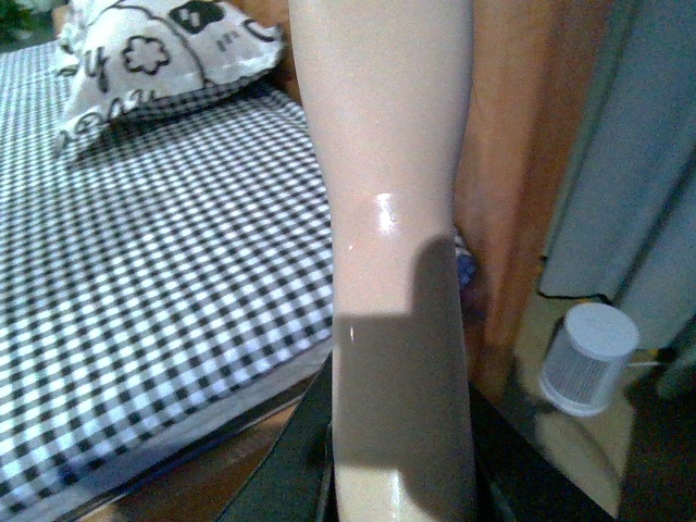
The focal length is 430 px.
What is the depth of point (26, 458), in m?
0.327
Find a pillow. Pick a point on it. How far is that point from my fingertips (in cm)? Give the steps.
Where the fingertips would meet: pixel (382, 363), depth: about 10.0 cm
Pillow: pixel (163, 59), depth: about 60.2 cm
Ahead = object depth - fingertip depth = 60.2 - 10.0 = 50.2 cm
Right of the fingertips: about -26.7 cm
Down from the fingertips: about -31.3 cm
Straight-line distance = sqrt(ahead^2 + right^2 + down^2) = sqrt(50.2^2 + (-26.7)^2 + (-31.3)^2) = 64.9 cm
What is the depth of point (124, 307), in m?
0.420
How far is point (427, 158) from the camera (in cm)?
8.4
